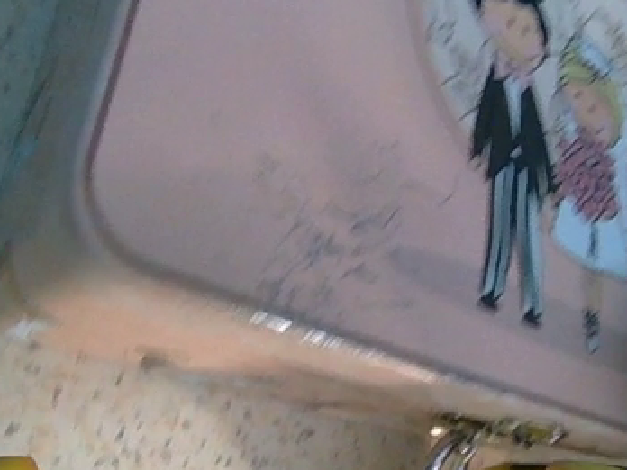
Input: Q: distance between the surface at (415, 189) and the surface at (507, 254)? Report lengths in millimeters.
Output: Approximately 30mm.
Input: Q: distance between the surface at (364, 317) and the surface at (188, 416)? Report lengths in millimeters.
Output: Approximately 87mm.
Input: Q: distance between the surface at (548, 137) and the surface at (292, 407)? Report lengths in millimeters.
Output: Approximately 110mm.
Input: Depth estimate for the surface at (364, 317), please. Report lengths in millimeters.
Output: Approximately 134mm.
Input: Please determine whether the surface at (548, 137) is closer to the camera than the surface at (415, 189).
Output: No.
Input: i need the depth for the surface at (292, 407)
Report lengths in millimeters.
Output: Approximately 220mm.
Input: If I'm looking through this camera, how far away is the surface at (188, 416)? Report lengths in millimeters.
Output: Approximately 199mm.
